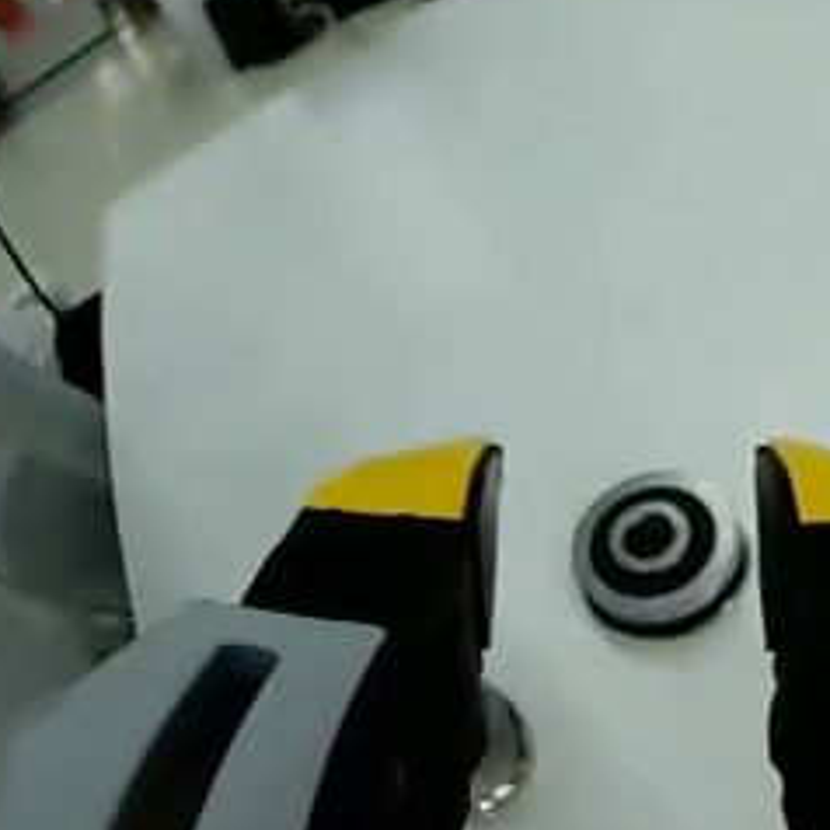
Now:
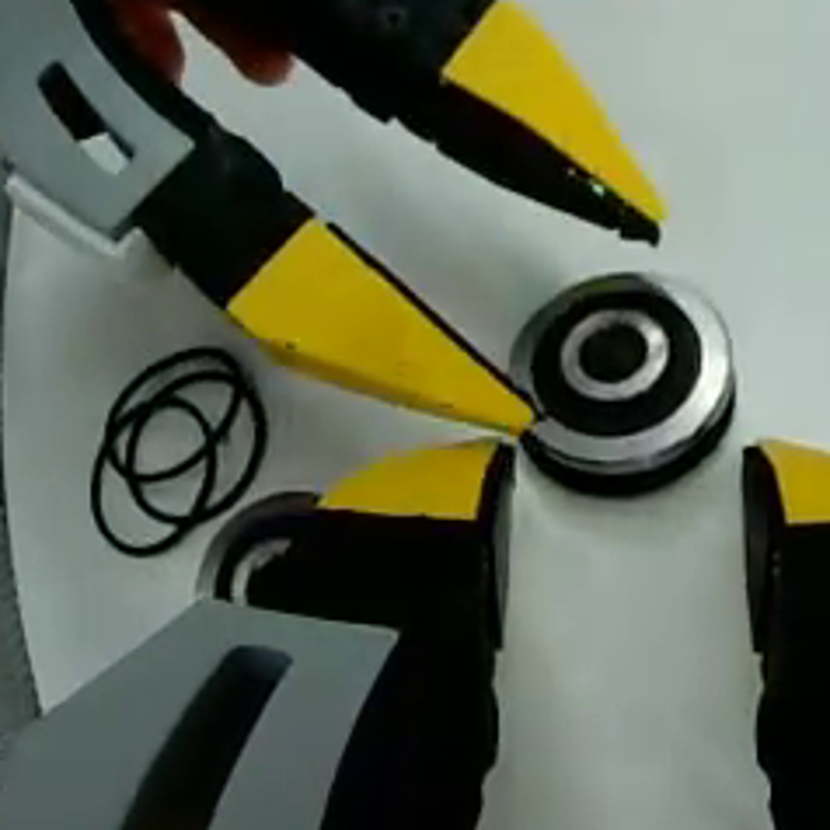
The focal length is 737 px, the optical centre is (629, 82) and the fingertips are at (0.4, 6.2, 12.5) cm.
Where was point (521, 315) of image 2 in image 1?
[577, 514]
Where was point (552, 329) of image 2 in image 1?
[601, 522]
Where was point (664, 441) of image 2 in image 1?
[693, 596]
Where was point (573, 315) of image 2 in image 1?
[616, 510]
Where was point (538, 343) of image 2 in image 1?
[592, 534]
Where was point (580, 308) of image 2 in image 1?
[621, 504]
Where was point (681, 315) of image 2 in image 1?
[699, 504]
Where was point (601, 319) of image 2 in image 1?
[638, 511]
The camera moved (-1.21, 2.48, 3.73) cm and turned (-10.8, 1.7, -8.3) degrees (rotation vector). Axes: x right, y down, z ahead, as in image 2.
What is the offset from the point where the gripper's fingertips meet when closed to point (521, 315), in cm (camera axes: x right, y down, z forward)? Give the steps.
In image 1: (577, 514)
Lens distortion: too large to triangulate
Depth ≈ 15.9 cm
Right of the camera ≈ -2.4 cm
Down from the camera ≈ 5.3 cm
From the fingertips = (right, down, depth) - fingertips = (-2.4, 5.3, 15.9) - (0.4, 6.2, 12.5) = (-2.8, -0.9, 3.4) cm
Is that point where the fingertips would close? no
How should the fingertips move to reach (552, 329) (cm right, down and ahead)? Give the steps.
In image 1: (601, 522)
Lens distortion: too large to triangulate
Depth ≈ 13.3 cm
Right of the camera ≈ -1.4 cm
Down from the camera ≈ 4.7 cm
From the fingertips = (right, down, depth) - fingertips = (-1.4, 4.7, 13.3) - (0.4, 6.2, 12.5) = (-1.8, -1.5, 0.8) cm
Is that point where the fingertips would close? maybe
